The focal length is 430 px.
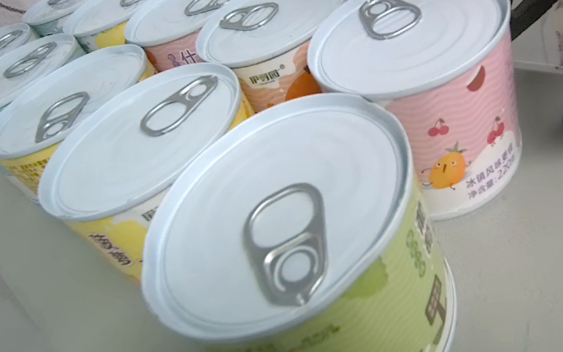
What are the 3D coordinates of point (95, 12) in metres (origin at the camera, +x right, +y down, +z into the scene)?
(-0.117, -0.102, 0.309)

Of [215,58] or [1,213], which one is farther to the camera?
[1,213]

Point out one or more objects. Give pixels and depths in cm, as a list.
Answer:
- green-labelled can (289, 233): 10.7 cm

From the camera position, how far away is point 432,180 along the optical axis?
0.477 feet

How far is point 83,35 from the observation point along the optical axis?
0.29 metres

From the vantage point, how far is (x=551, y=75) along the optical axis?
177 mm

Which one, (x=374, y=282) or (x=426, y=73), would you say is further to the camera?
(x=426, y=73)

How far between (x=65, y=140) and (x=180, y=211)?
7.9 centimetres

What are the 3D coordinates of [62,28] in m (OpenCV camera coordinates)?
(-0.145, -0.097, 0.330)

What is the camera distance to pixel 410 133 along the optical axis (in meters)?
0.13

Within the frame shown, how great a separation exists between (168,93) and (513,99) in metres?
0.14

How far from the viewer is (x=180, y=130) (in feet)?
0.54

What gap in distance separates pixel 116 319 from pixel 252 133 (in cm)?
11.0

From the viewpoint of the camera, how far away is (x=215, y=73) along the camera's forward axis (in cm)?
18.3

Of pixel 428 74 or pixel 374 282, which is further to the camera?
pixel 428 74

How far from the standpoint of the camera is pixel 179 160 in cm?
15.2

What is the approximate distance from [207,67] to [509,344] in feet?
0.49

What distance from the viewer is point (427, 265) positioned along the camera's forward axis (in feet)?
0.36
